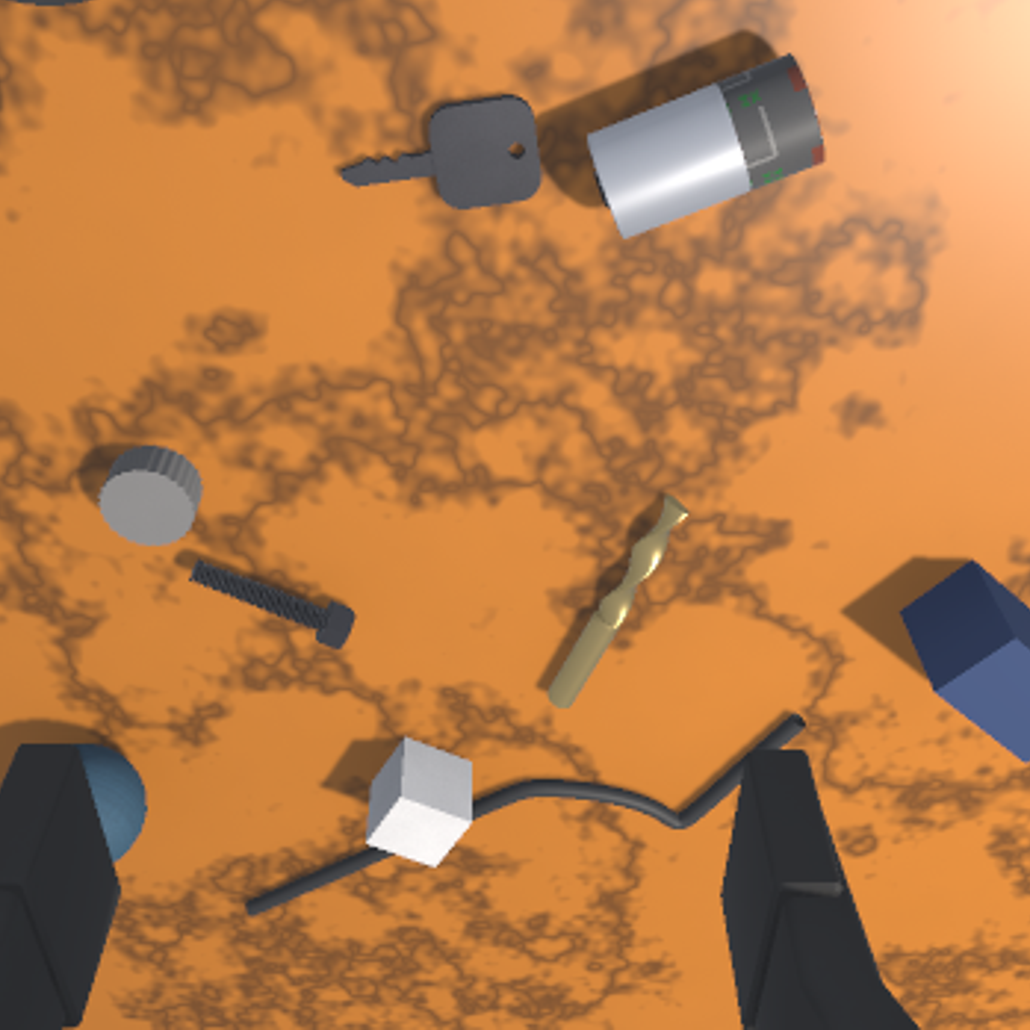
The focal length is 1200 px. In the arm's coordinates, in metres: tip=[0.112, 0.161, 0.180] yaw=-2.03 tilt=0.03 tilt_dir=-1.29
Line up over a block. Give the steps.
Block: pixel (999, 662)
Where the gripper would land: (453, 188)
Offset right in the picture ≈ 0.156 m
Offset up in the picture ≈ -0.130 m
Picture right, in the arm's axes = (cos(yaw), sin(yaw)) = (cos(-2.03), sin(-2.03)) = (-0.443, -0.896)
Picture up, in the arm's axes = (-sin(yaw), cos(yaw)) = (0.896, -0.443)
Move = offset right · picture right + offset up · picture up = 0.156 · (-0.443, -0.896) + (-0.130) · (0.896, -0.443) = (-0.186, -0.082) m
Target = tip + move = (0.112, 0.161) + (-0.186, -0.082) = (-0.074, 0.079) m
Length of the move = √((-0.186)² + (-0.082)²) = 0.203 m
Lined up to begin with (within 0.02 m)? 0.203 ≥ 0.02, so no
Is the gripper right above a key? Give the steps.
Key: pixel (467, 154)
Where the gripper would land: (453, 188)
Offset right in the picture ≈ 0.004 m
Offset up in the picture ≈ 0.008 m
Picture right, in the arm's axes = (cos(yaw), sin(yaw)) = (cos(-2.03), sin(-2.03)) = (-0.443, -0.896)
Picture up, in the arm's axes = (-sin(yaw), cos(yaw)) = (0.896, -0.443)
Move = offset right · picture right + offset up · picture up = 0.004 · (-0.443, -0.896) + 0.008 · (0.896, -0.443) = (0.005, -0.007) m
Target = tip + move = (0.112, 0.161) + (0.005, -0.007) = (0.117, 0.154) m
Length of the move = √(0.005² + (-0.007)²) = 0.009 m
Lined up (within 0.02 m)? 0.009 < 0.02, so yes
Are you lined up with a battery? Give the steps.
Battery: pixel (706, 146)
Where the gripper would land: (453, 188)
Offset right in the picture ≈ 0.058 m
Offset up in the picture ≈ 0.018 m
Picture right, in the arm's axes = (cos(yaw), sin(yaw)) = (cos(-2.03), sin(-2.03)) = (-0.443, -0.896)
Picture up, in the arm's axes = (-sin(yaw), cos(yaw)) = (0.896, -0.443)
Move = offset right · picture right + offset up · picture up = 0.058 · (-0.443, -0.896) + 0.018 · (0.896, -0.443) = (-0.010, -0.060) m
Target = tip + move = (0.112, 0.161) + (-0.010, -0.060) = (0.102, 0.101) m
Length of the move = √((-0.010)² + (-0.060)²) = 0.061 m
Lined up (within 0.02 m)? 0.061 ≥ 0.02, so no
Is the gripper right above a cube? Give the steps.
Cube: pixel (420, 804)
Where the gripper would land: (453, 188)
Offset right in the picture ≈ -0.015 m
Offset up in the picture ≈ -0.202 m
Picture right, in the arm's axes = (cos(yaw), sin(yaw)) = (cos(-2.03), sin(-2.03)) = (-0.443, -0.896)
Picture up, in the arm's axes = (-sin(yaw), cos(yaw)) = (0.896, -0.443)
Move = offset right · picture right + offset up · picture up = -0.015 · (-0.443, -0.896) + (-0.202) · (0.896, -0.443) = (-0.174, 0.103) m
Target = tip + move = (0.112, 0.161) + (-0.174, 0.103) = (-0.062, 0.264) m
Length of the move = √((-0.174)² + 0.103²) = 0.202 m
Lined up (within 0.02 m)? 0.202 ≥ 0.02, so no
